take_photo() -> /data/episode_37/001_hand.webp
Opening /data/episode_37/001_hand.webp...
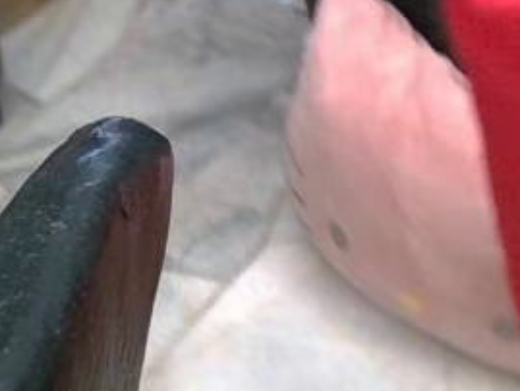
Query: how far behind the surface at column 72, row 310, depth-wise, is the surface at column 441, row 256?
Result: 0.637 m
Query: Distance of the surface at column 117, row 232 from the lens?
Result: 0.077 m
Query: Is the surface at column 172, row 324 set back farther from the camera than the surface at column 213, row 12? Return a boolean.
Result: False
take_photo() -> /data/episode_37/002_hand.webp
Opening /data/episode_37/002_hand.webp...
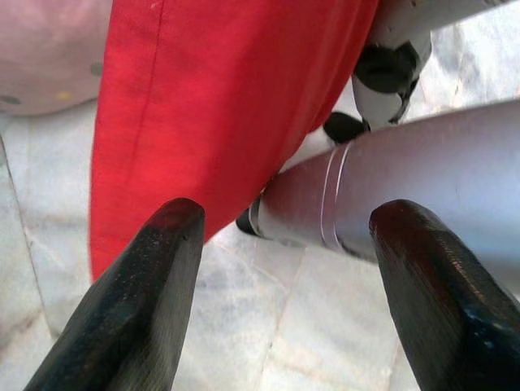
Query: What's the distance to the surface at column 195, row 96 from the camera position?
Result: 0.134 m
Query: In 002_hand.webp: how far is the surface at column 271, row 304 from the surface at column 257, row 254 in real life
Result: 0.107 m
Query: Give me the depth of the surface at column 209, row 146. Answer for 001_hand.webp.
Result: 1.075 m
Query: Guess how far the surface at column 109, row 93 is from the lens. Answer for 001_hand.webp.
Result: 1.167 m
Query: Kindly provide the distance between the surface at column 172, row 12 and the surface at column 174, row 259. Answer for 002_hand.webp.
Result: 0.091 m
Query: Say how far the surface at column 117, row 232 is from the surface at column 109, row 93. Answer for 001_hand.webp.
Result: 1.121 m
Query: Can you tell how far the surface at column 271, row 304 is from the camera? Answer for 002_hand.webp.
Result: 0.693 m
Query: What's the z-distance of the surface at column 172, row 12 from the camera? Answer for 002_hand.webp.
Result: 0.116 m
